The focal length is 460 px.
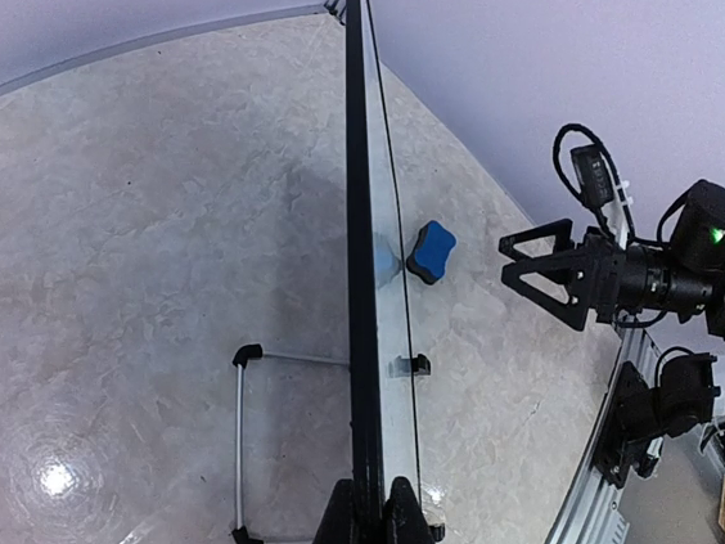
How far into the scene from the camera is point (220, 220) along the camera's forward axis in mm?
391

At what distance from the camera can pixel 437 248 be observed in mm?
477

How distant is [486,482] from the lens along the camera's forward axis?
0.395m

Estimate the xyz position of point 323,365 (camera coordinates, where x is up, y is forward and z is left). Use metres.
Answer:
(-0.079, 0.376, 0.033)

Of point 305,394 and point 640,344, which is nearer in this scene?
point 305,394

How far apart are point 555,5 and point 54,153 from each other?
627 mm

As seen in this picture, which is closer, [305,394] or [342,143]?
[305,394]

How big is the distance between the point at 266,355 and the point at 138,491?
148 millimetres

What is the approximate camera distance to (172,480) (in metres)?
0.276

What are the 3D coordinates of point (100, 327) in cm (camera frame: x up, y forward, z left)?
(-4.1, 29.8, 19.4)

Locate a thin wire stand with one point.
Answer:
[239,444]

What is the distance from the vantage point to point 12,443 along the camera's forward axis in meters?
0.229

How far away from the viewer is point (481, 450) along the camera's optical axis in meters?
0.411

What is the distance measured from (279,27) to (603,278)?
1.731ft

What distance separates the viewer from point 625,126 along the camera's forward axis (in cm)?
54.0

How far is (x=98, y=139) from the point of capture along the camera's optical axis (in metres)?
0.362

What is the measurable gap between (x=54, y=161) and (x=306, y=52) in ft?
1.221

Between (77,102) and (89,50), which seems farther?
(89,50)
